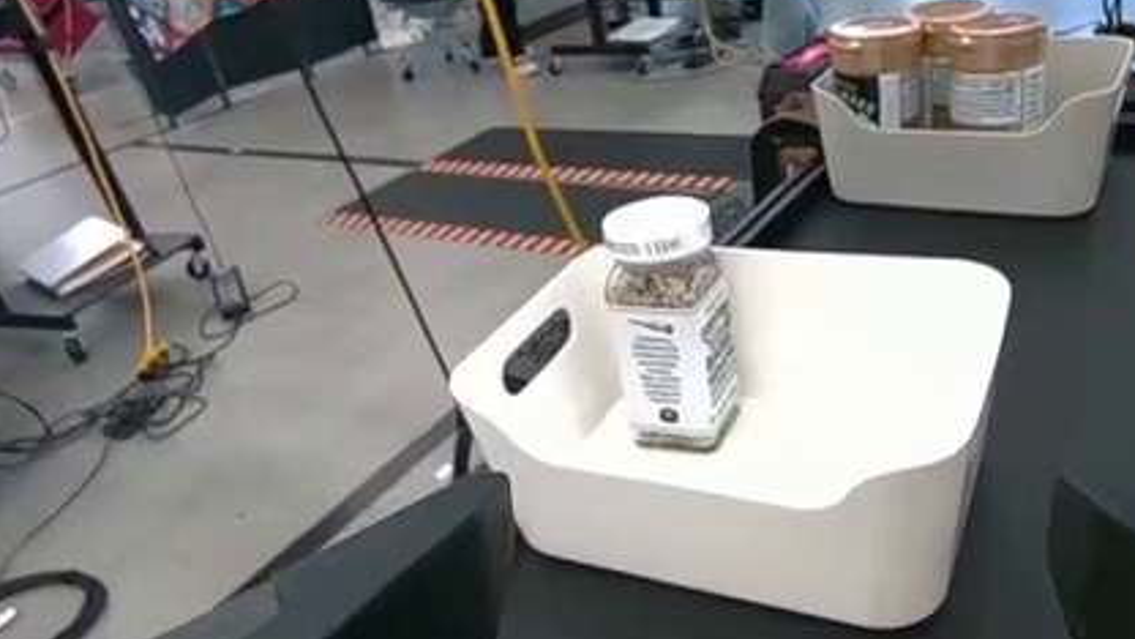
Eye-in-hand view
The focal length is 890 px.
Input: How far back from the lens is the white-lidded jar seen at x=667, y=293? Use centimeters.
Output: Depth: 37.2 centimeters.
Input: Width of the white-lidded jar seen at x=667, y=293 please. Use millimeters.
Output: Close to 52 millimeters.
